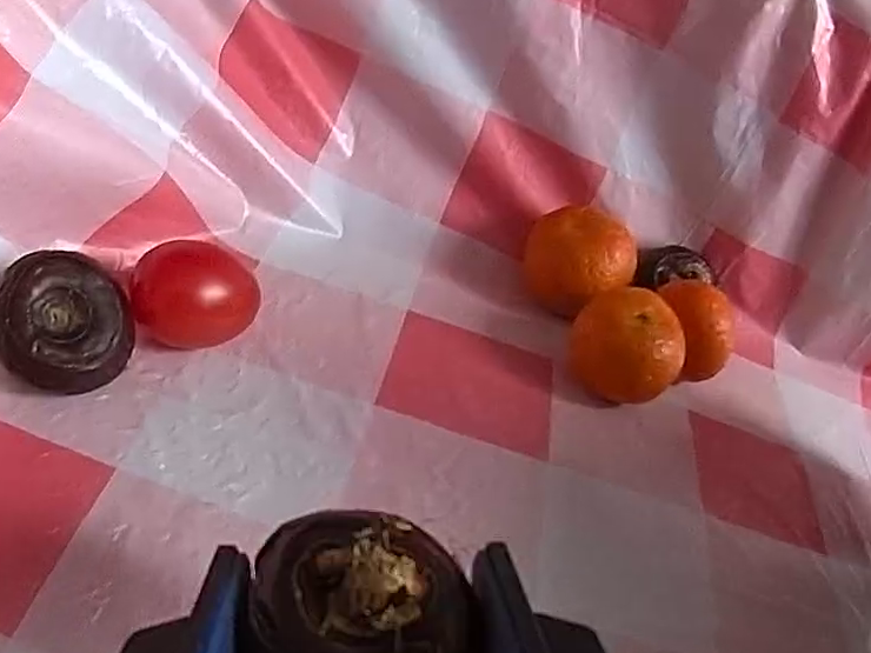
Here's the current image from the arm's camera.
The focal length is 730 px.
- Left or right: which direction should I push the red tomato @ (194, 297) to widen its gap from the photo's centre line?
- Left
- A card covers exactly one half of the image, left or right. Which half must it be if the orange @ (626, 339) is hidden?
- Right
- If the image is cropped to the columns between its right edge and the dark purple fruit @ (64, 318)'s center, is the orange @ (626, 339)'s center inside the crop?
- Yes
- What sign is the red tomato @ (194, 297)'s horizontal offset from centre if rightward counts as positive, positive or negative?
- Negative
